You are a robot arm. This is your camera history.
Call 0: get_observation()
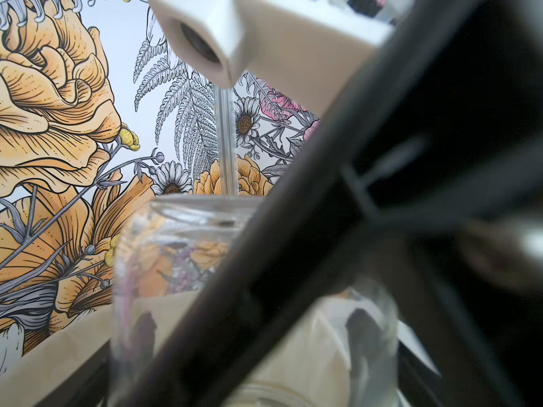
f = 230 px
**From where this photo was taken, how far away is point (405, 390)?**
2.8 in.

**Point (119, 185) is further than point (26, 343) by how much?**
3.8 in.

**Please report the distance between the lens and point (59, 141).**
11.0 in.

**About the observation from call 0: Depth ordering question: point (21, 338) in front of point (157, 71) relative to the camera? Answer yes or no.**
Yes.

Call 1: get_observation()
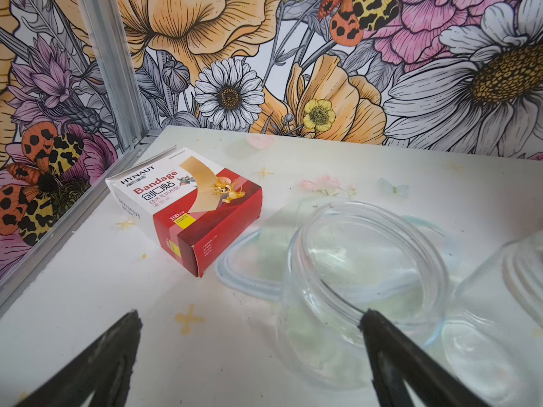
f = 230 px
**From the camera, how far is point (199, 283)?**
8.2 in.

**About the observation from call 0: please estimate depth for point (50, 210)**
11.0 in.

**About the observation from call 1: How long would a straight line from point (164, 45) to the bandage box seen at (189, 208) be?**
11.4 in.

